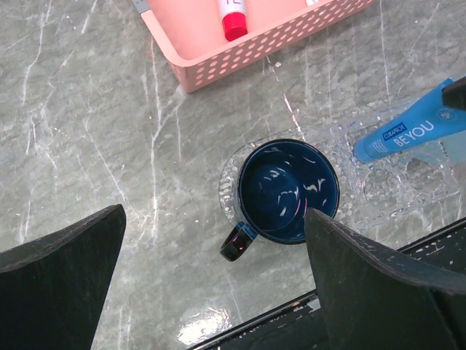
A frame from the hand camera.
Which half of the photo should I crop off to keep the blue toothpaste tube at column 429, row 122, right or left? Answer: Left
If someone at the camera is told to take the leftmost of the two, which do they pick, the blue toothpaste tube at column 429, row 122 or the glossy dark blue mug at column 285, row 184? Answer: The glossy dark blue mug
Were the photo printed and hung upside down on a wall, which of the glossy dark blue mug at column 285, row 184 or the blue toothpaste tube at column 429, row 122 would be seen nearer the floor? Answer: The blue toothpaste tube
Which has less clearance from the photo's bottom edge, the glossy dark blue mug at column 285, row 184 or the blue toothpaste tube at column 429, row 122? Answer: The glossy dark blue mug
If this image were rotated 180 degrees, which side of the gripper would the glossy dark blue mug at column 285, row 184 be on, right or left? Answer: Left
